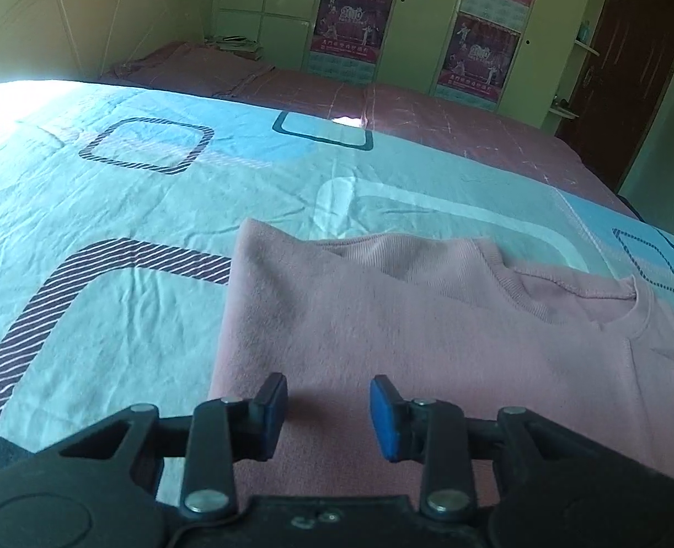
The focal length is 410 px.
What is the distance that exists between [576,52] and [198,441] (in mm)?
3103

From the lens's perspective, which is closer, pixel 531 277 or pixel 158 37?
pixel 531 277

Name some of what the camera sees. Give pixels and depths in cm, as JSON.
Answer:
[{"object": "patterned bedsheet", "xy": [63, 221], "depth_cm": 23.2}, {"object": "pink sweater", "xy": [449, 342], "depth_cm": 22.0}, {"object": "cream headboard", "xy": [52, 22], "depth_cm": 75.8}, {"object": "dark door", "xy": [631, 66], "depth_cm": 224.3}]

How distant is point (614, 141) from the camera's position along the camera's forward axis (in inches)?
104.34

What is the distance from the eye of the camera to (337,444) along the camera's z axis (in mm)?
158

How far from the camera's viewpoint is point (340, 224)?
0.296 metres

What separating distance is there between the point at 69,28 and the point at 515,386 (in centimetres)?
133.2

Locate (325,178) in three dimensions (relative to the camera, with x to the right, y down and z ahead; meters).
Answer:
(-0.009, -0.081, 0.342)

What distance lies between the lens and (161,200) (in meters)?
0.273

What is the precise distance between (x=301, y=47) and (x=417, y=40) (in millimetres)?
658

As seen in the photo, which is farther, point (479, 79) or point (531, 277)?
point (479, 79)

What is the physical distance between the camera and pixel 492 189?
409 millimetres

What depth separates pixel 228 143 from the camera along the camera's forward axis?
1.177 feet

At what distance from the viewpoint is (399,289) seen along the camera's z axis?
0.245 metres

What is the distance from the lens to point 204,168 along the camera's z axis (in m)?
0.316

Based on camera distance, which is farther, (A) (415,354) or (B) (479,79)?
(B) (479,79)

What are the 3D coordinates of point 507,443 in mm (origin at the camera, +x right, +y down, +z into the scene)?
(40, 39, 84)

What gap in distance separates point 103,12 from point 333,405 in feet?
4.662
